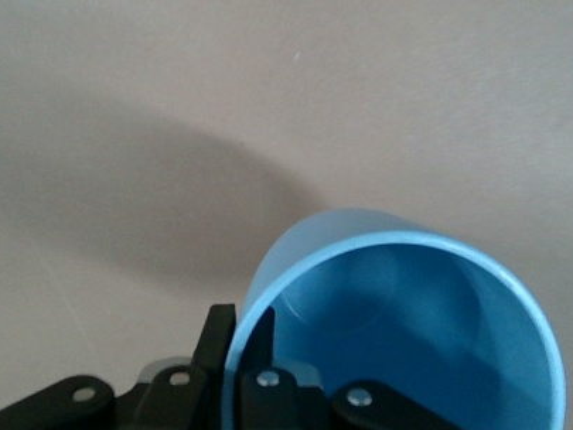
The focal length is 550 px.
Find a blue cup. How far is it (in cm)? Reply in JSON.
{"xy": [411, 354], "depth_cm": 19.3}
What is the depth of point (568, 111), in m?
0.25
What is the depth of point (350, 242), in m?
0.13
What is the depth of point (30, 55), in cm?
24.6
